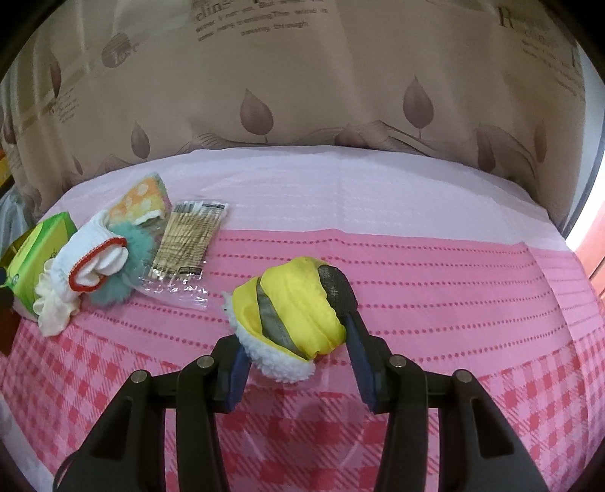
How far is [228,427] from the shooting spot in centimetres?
9.7

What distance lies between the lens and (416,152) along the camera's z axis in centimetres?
33.5

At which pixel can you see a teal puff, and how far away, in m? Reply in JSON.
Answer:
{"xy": [140, 247], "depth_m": 0.170}

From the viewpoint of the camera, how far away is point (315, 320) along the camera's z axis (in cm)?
9.8

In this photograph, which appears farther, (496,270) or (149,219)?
(149,219)

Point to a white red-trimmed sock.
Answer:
(91, 261)

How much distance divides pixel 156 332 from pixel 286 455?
11.9cm

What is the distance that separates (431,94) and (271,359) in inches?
15.65

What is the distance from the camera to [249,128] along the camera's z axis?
0.329m

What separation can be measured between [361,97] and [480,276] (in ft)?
0.872

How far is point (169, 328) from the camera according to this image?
0.461 ft

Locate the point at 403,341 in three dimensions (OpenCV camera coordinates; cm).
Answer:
(6.4, 5.3, 12.9)

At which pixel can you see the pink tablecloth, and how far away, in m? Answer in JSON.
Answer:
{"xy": [416, 265], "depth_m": 0.172}

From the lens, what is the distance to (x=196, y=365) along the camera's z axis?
7.3cm

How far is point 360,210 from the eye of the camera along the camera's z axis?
0.732 ft

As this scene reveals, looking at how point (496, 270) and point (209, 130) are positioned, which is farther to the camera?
point (209, 130)

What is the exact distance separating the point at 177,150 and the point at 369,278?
0.432m

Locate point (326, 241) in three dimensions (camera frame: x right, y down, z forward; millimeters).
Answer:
(21, -13, 195)

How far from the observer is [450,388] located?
0.061m

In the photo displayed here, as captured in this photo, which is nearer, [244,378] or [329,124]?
[244,378]
